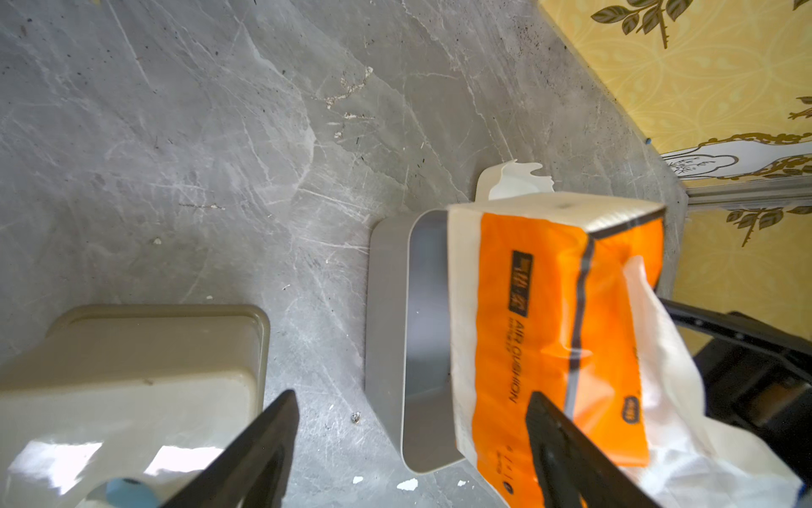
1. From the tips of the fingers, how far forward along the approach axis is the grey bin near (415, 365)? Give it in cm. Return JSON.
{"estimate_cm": 15.8}
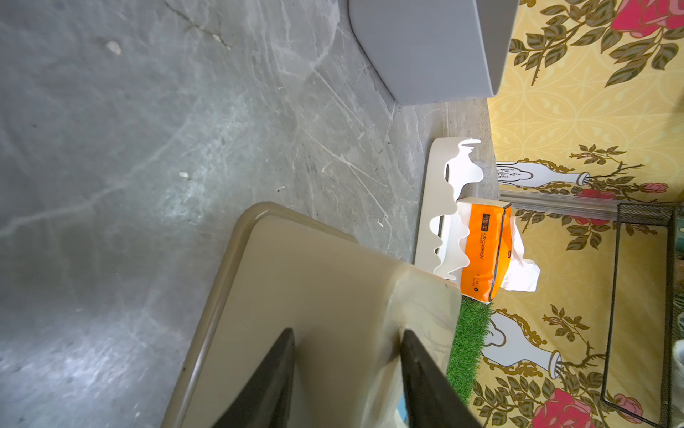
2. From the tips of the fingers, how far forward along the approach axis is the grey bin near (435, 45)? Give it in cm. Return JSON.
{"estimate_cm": 13.1}
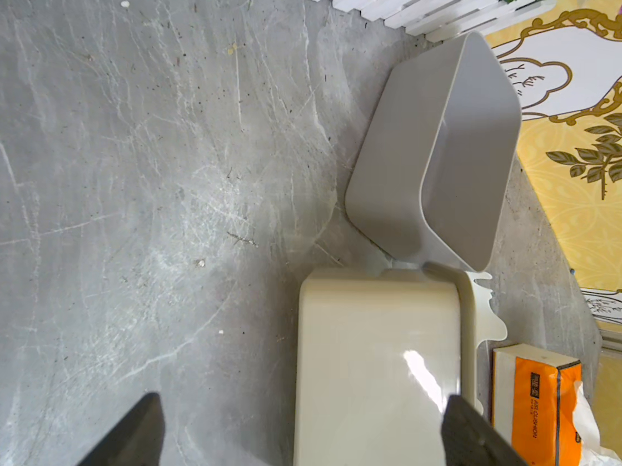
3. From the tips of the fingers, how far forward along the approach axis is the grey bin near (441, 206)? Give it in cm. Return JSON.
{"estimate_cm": 30.3}
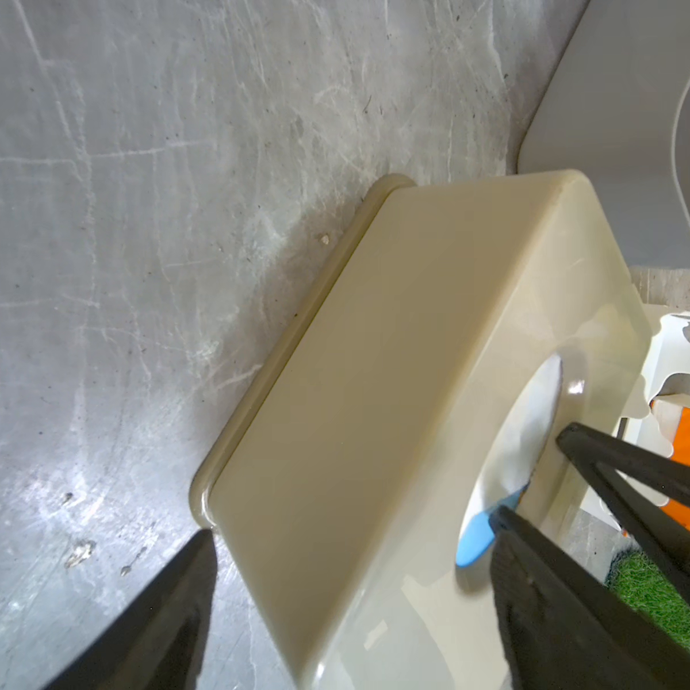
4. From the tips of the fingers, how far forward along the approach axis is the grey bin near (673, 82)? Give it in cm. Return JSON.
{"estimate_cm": 15.3}
